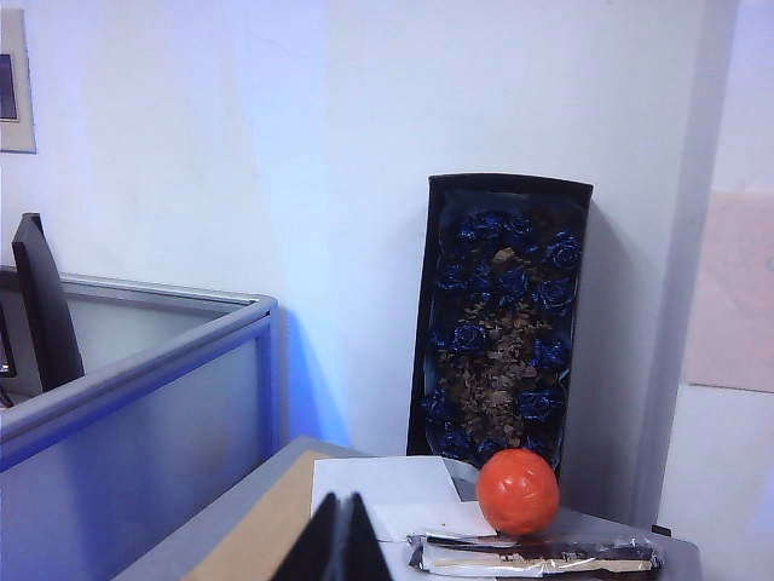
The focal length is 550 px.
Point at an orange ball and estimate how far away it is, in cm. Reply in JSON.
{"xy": [519, 490], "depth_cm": 49.5}
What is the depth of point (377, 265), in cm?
91.4
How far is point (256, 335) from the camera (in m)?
0.905
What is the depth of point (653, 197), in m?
0.756
